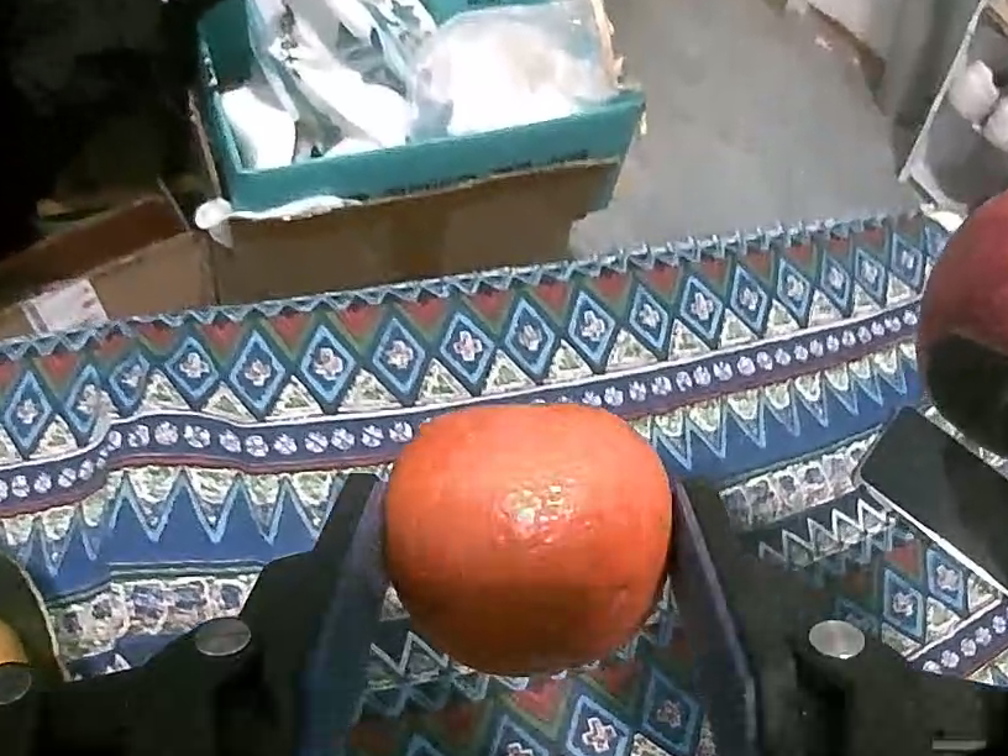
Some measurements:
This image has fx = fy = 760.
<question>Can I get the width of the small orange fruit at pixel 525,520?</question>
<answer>0.041m</answer>
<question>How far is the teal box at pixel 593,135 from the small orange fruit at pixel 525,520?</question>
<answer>0.562m</answer>
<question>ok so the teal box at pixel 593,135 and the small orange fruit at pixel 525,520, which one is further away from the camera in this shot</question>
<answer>the teal box</answer>
